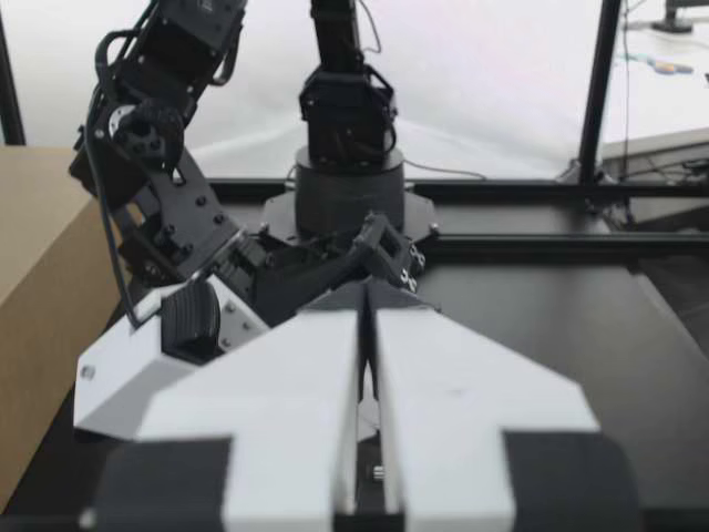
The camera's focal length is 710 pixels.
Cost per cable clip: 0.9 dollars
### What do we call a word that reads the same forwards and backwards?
It is called a palindrome.

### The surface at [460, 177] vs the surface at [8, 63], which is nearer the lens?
The surface at [8, 63]

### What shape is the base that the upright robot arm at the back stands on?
It is round, like a short cylinder.

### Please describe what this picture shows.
A gripper with pale jaws is in the foreground, with black robot arm parts behind it, a dark work surface and a brown cardboard-like object at the left edge.

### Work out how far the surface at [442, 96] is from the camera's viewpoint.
Roughly 100.6cm

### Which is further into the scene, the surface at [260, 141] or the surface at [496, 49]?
The surface at [260, 141]

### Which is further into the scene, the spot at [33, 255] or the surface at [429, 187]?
The surface at [429, 187]

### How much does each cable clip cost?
0.9 dollars

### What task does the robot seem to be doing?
No clear task can be made out, as the gripper's jaws are close together and no object can be clearly seen between them.

